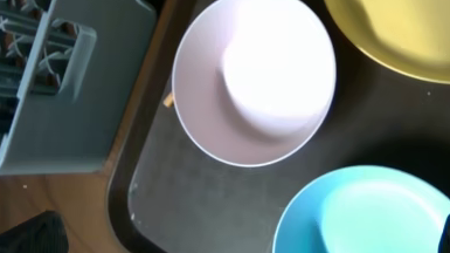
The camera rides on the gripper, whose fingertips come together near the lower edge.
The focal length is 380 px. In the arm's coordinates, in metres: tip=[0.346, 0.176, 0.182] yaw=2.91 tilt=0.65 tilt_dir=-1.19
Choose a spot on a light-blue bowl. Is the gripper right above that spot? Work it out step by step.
Light-blue bowl: at (364, 218)
Where the gripper would land: (350, 184)
Error right in the image ≈ 0.005 m
Error up in the image ≈ -0.025 m
Image right, in the arm's axes = (cos(yaw), sin(yaw)) = (cos(2.91), sin(2.91)) = (-0.973, 0.230)
Image up, in the arm's axes = (-sin(yaw), cos(yaw)) = (-0.230, -0.973)
Move = error right * image right + error up * image up = 0.005 * (-0.973, 0.230) + (-0.025) * (-0.230, -0.973) = (0.001, 0.025) m
Target = tip + move = (0.346, 0.176) + (0.001, 0.025) = (0.347, 0.201) m
Length of the move = sqrt(0.001^2 + 0.025^2) = 0.025 m
Lined up (within 0.02 m)? 0.025 >= 0.02, so no
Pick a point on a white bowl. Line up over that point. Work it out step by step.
White bowl: at (255, 73)
Where the gripper would land: (350, 184)
Error right in the image ≈ -0.076 m
Error up in the image ≈ 0.081 m
Image right, in the arm's axes = (cos(yaw), sin(yaw)) = (cos(2.91), sin(2.91)) = (-0.973, 0.230)
Image up, in the arm's axes = (-sin(yaw), cos(yaw)) = (-0.230, -0.973)
Move = error right * image right + error up * image up = -0.076 * (-0.973, 0.230) + 0.081 * (-0.230, -0.973) = (0.055, -0.096) m
Target = tip + move = (0.346, 0.176) + (0.055, -0.096) = (0.401, 0.080) m
Length of the move = sqrt(0.055^2 + (-0.096)^2) = 0.111 m
Lined up before moving (within 0.02 m)? 0.111 >= 0.02, so no
